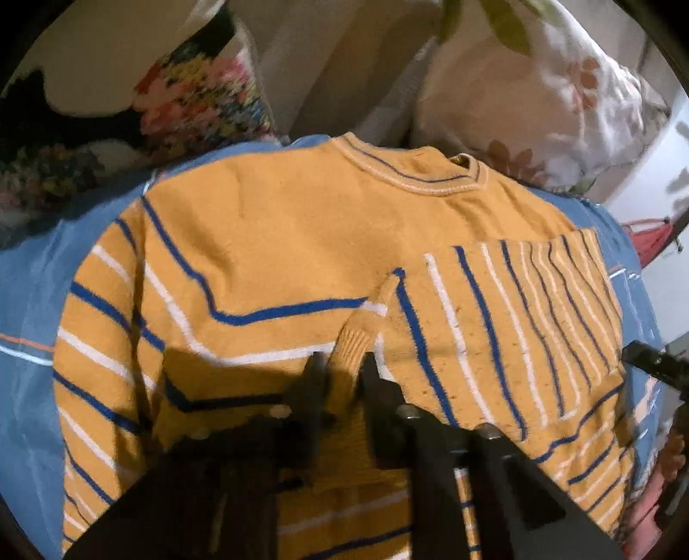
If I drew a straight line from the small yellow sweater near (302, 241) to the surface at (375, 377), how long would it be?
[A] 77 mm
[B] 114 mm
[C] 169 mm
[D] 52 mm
[A]
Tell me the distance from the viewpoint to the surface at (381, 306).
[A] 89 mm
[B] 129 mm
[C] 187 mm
[B]
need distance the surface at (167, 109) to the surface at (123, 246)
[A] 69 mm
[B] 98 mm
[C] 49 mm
[B]
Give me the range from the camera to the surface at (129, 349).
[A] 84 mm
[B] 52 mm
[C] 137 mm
[A]
